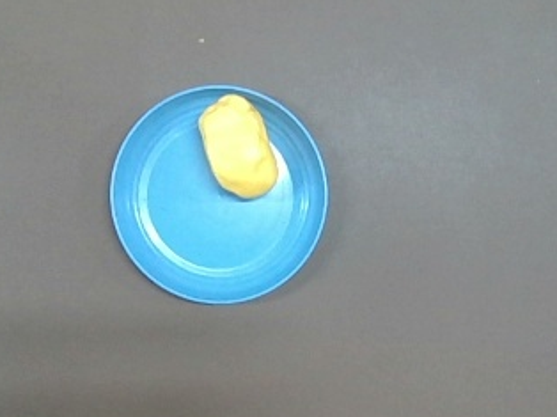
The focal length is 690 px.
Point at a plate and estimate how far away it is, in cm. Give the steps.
Pixel: (210, 240)
Edges: (110, 195), (329, 195)
Size in the image = 329 − 110 = 219 px
True size ≈ 19.8 cm
Depth = focal length × true size ÷ size in the image = 690 × 19.8 ÷ 219 = 62.4 cm
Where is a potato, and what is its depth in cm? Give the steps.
Pixel: (238, 148)
Edges: (218, 102), (259, 196)
Size in the image = √((259 − 218)² + (196 − 102)²) = 103 px
True size ≈ 9.0 cm
Depth = focal length × true size ÷ size in the image = 690 × 9.0 ÷ 103 = 60.3 cm
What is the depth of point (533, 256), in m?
0.648
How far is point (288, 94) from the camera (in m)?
0.639
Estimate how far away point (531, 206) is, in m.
0.645
